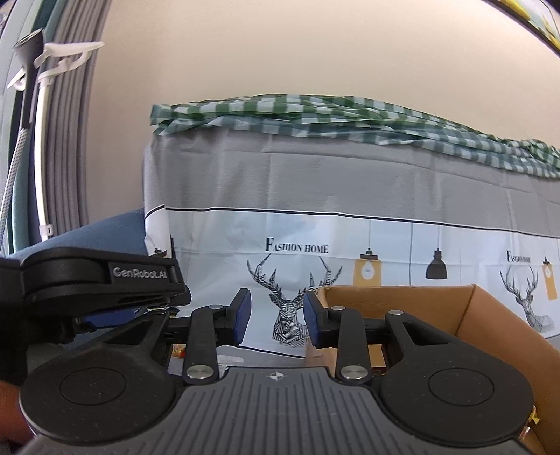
In this image, the depth of the surface at (327, 342) is roughly 3.6 inches.
A straight line from the surface at (351, 79) to the surface at (396, 51) would be 8.0 inches long.
From the camera's viewpoint, the closer of the surface at (432, 67) and the surface at (204, 444) is the surface at (204, 444).
In terms of distance to the camera, between the surface at (303, 325) and the surface at (396, 51) the larger belongs to the surface at (396, 51).
In camera coordinates, the surface at (351, 79) has a depth of 25.3 inches.
